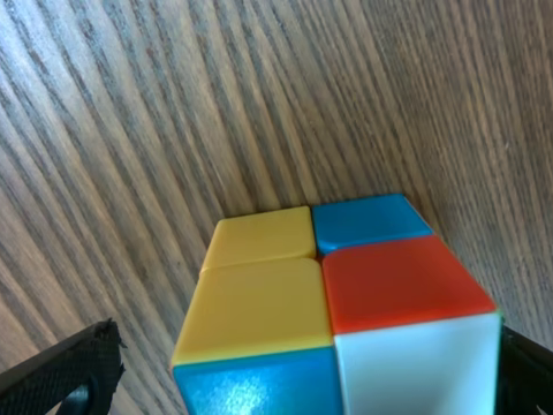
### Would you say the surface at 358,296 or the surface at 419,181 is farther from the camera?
surface at 419,181

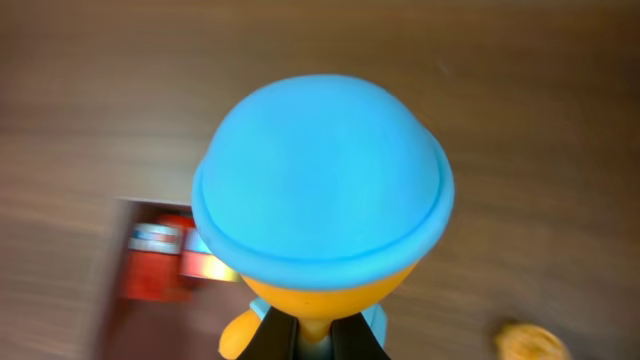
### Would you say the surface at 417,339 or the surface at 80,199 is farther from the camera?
surface at 80,199

